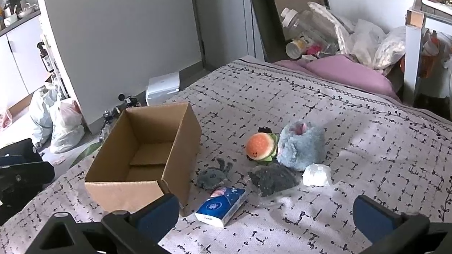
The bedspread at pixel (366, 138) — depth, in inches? Around 20.3 inches.
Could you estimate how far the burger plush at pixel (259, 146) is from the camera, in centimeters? Approximately 46.9 centimeters.
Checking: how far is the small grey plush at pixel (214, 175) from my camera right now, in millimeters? Looks like 461 millimeters.
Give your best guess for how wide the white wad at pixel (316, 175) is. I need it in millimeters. 45 millimeters wide.
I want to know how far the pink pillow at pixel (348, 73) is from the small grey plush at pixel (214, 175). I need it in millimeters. approx 488 millimeters
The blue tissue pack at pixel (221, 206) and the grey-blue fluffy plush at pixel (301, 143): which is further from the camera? I'd go with the grey-blue fluffy plush.
